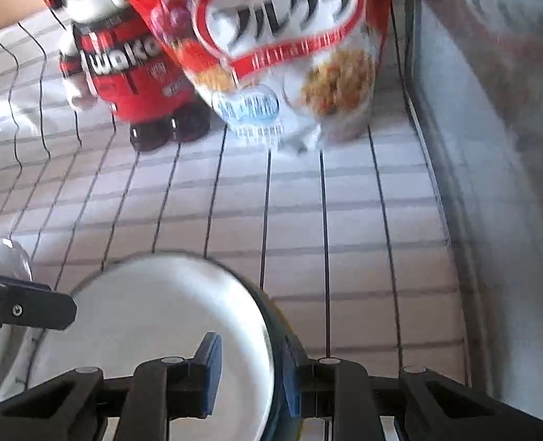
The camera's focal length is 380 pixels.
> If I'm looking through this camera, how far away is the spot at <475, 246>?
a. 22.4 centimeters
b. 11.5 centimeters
a. 22.4 centimeters
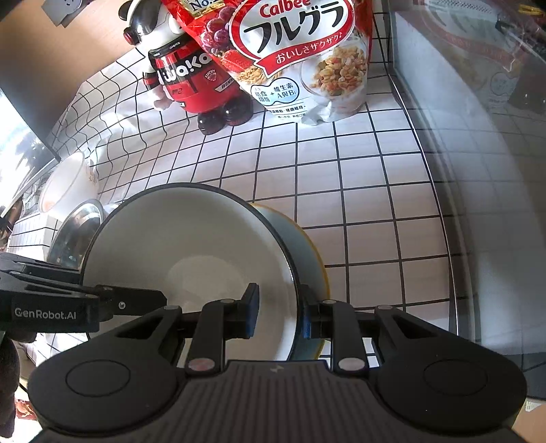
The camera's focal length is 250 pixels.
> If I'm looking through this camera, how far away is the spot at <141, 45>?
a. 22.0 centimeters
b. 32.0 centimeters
a. 22.0 centimeters
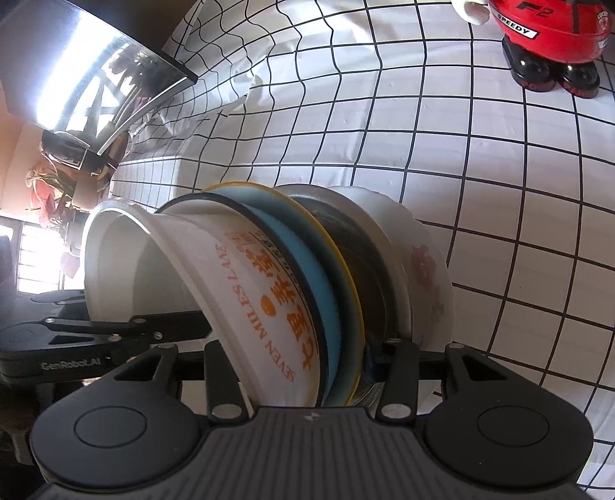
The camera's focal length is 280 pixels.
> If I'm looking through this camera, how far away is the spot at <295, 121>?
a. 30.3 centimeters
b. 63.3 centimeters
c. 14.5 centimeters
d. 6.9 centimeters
a. 30.3 centimeters
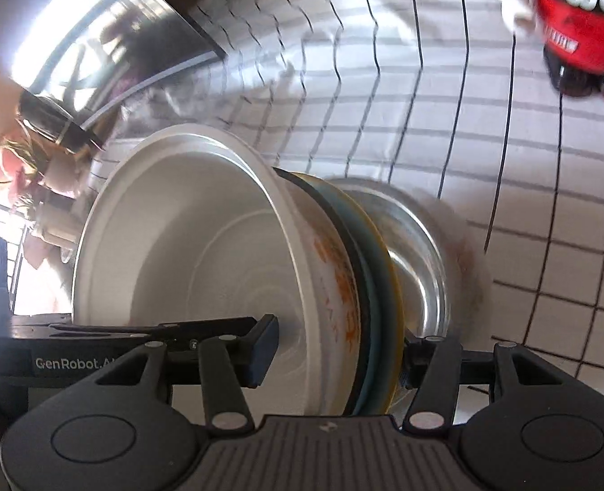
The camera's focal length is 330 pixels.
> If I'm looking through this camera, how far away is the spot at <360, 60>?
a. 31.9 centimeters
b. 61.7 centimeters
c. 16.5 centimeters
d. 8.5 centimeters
a. 31.9 centimeters
